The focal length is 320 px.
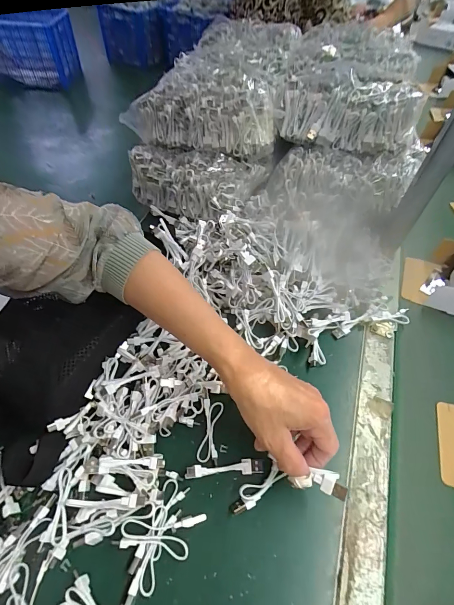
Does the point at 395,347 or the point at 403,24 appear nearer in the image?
the point at 395,347

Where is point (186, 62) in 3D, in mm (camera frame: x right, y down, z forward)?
(-71, -426, 568)

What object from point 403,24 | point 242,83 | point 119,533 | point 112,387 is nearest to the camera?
point 119,533

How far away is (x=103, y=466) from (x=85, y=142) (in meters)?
2.201

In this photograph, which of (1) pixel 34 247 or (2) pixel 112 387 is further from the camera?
(2) pixel 112 387

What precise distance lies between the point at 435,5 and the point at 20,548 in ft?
6.965

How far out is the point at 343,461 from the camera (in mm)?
341

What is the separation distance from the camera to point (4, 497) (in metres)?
0.309

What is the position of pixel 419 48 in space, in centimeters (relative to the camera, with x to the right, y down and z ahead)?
(65.5, -86.7, 109.1)

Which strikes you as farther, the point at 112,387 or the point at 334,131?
the point at 334,131

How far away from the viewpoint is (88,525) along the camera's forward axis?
296 millimetres

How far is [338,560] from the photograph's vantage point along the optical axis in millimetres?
294

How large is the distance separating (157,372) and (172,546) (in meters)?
0.162

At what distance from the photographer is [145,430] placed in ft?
1.072

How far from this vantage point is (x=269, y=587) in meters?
0.279

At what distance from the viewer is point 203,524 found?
0.997 feet

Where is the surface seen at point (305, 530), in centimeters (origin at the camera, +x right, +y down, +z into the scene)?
(7.4, 21.7, 30.4)

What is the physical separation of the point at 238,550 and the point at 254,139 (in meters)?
0.509

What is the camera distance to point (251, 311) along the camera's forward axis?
0.424 metres

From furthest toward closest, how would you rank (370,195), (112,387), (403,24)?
(403,24) → (370,195) → (112,387)

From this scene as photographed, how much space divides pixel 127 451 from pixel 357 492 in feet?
0.790

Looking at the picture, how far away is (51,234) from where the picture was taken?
0.871ft

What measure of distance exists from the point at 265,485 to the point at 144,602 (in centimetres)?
13.9
